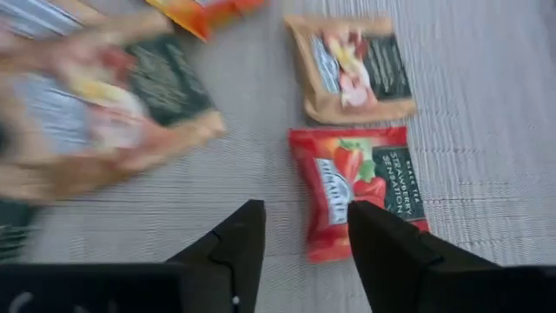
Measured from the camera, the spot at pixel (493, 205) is 0.171 m away.
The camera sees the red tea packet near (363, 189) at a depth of 0.140 m.
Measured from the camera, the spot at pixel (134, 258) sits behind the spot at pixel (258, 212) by 0.023 m.
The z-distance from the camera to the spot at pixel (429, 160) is 0.167 m.
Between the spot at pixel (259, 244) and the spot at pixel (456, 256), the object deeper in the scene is the spot at pixel (259, 244).
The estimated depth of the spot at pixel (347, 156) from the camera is 0.143 m.
